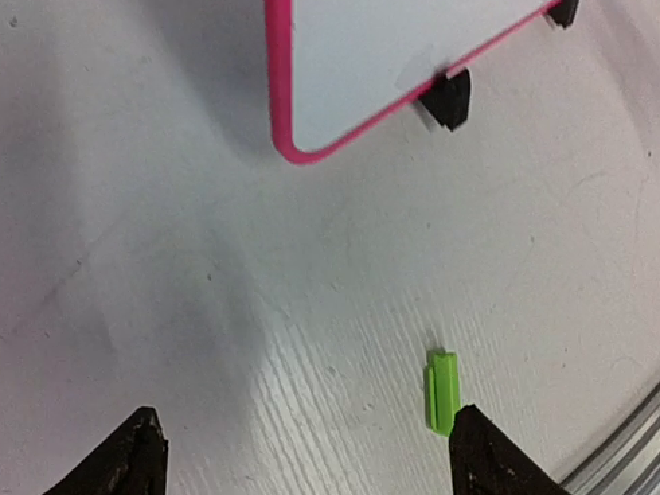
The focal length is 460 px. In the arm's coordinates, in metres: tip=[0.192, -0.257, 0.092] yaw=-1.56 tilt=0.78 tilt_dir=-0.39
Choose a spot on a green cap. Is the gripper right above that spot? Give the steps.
Green cap: pixel (440, 392)
Going straight down, the gripper lands at: (235, 377)
Error right in the picture ≈ 0.094 m
Error up in the picture ≈ -0.013 m
Picture right, in the arm's axes = (cos(yaw), sin(yaw)) = (cos(-1.56), sin(-1.56)) = (0.011, -1.000)
Picture up, in the arm's axes = (-sin(yaw), cos(yaw)) = (1.000, 0.011)
Move = error right · picture right + error up · picture up = 0.094 · (0.011, -1.000) + (-0.013) · (1.000, 0.011) = (-0.012, -0.094) m
Goal = tip + move = (0.192, -0.257) + (-0.012, -0.094) = (0.180, -0.351) m
Distance to move = √((-0.012)² + (-0.094)²) = 0.095 m
Lined up (within 0.02 m)? 0.095 ≥ 0.02, so no
